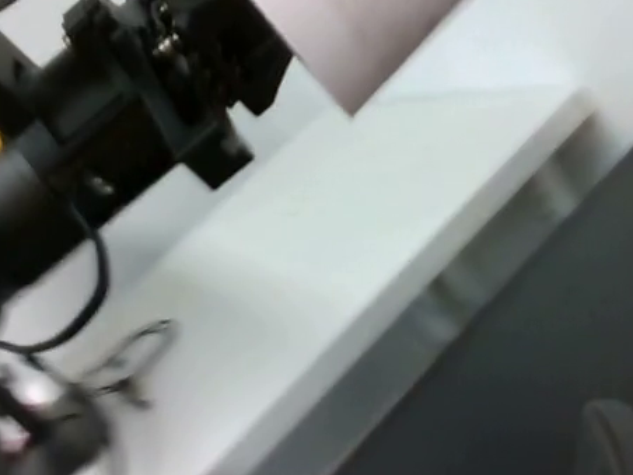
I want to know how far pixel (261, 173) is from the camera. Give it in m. The camera is 1.293 m from pixel (261, 173).
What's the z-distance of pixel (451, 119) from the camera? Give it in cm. Pixel (451, 119) sits about 100.4 cm away.
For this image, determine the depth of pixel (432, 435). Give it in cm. It's roughly 65.6 cm from the lens.
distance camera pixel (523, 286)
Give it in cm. Depth: 72.4 cm.
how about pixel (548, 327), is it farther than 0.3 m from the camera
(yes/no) yes
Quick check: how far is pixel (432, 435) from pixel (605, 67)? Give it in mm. It's about 382 mm.
